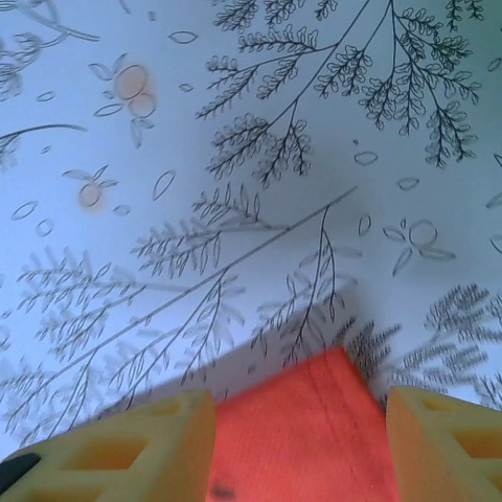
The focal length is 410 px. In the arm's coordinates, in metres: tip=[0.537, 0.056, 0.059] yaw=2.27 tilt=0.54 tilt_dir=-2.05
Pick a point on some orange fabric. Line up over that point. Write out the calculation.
Orange fabric: pixel (300, 438)
Where the gripper would land: (325, 370)
Offset right in the picture: about -0.008 m
Offset up in the picture: about -0.022 m
Picture right, in the arm's axes = (cos(yaw), sin(yaw)) = (cos(2.27), sin(2.27)) = (-0.644, 0.765)
Picture up, in the arm's axes = (-sin(yaw), cos(yaw)) = (-0.765, -0.644)
Move = offset right * picture right + offset up * picture up = -0.008 * (-0.644, 0.765) + (-0.022) * (-0.765, -0.644) = (0.022, 0.008) m
New position = tip + move = (0.537, 0.056) + (0.022, 0.008) = (0.559, 0.064) m
Length of the move = sqrt(0.022^2 + 0.008^2) = 0.023 m
Lined up to begin with (within 0.02 m)? 0.023 >= 0.02, so no
